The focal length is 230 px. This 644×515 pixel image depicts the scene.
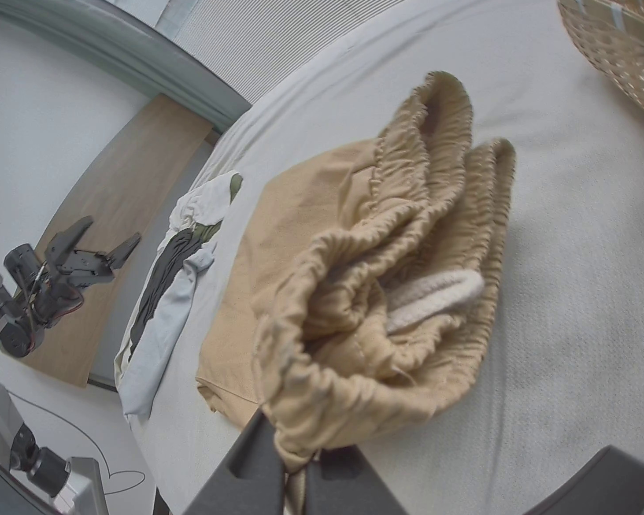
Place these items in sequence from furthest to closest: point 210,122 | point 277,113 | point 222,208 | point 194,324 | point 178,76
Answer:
point 210,122 → point 178,76 → point 277,113 → point 222,208 → point 194,324

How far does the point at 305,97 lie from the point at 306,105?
68mm

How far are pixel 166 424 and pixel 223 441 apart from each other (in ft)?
0.540

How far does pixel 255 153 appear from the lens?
510 millimetres

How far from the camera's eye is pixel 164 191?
912 millimetres

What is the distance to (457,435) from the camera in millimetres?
84

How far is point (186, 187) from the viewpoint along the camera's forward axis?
104.4 centimetres

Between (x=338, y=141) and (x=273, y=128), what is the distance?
315 mm

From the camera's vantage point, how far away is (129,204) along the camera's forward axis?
0.777 m

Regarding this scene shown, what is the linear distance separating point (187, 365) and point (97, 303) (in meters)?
0.734

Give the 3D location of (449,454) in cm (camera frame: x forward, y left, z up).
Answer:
(8.1, -6.5, -9.2)

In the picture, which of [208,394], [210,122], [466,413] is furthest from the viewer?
[210,122]

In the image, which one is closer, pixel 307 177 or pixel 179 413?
pixel 307 177

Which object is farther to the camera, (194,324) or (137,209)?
(137,209)

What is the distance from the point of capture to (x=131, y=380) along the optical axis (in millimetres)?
320

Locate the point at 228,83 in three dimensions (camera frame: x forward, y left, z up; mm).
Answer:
(1051, 494, 995)

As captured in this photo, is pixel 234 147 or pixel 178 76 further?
pixel 178 76

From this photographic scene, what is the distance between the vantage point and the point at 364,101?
290mm

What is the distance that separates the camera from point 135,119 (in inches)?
33.00

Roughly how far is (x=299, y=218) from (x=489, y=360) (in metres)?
0.157

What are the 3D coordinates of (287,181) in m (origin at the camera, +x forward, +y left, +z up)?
(0.224, 0.034, 0.077)

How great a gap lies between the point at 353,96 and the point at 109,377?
116.9 cm

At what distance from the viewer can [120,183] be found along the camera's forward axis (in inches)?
29.91
